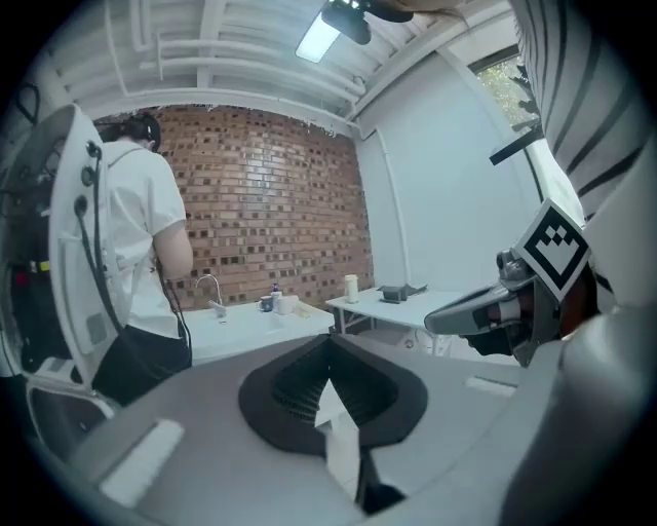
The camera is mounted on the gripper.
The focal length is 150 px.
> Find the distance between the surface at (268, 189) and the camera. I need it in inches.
Estimated at 41.0 inches.
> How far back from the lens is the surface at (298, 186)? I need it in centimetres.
Roughly 117.1 centimetres from the viewpoint.
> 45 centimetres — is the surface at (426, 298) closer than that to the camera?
No
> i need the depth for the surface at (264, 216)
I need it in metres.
The surface at (264, 216) sits about 1.024 metres away.
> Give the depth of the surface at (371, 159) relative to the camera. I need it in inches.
About 55.7 inches from the camera.
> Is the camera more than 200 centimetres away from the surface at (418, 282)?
No
